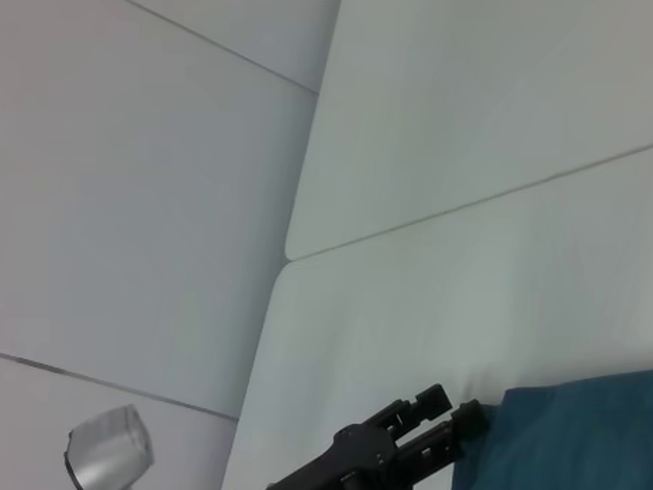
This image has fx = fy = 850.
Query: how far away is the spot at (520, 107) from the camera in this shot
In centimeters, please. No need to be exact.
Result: 63 centimeters
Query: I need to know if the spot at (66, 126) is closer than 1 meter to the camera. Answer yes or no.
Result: Yes
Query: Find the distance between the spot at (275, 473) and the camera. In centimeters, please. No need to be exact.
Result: 77 centimeters
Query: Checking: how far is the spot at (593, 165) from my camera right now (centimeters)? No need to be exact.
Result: 54 centimeters
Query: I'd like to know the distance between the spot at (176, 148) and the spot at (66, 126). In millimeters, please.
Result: 113 millimeters
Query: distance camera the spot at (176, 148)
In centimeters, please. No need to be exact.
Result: 90 centimeters
